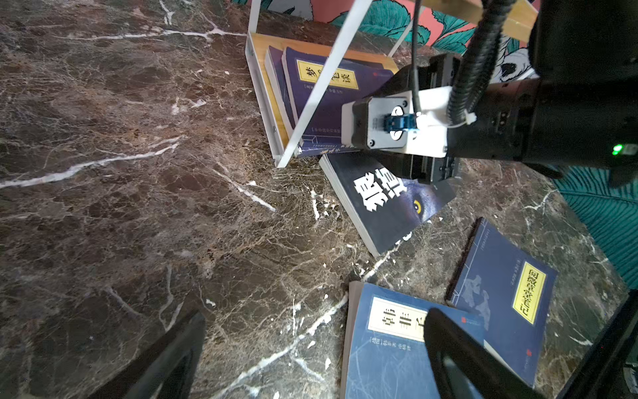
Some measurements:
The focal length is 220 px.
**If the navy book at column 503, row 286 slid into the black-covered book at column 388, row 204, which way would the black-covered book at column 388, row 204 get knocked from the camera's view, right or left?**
left

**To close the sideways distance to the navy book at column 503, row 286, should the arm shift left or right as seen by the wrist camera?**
right

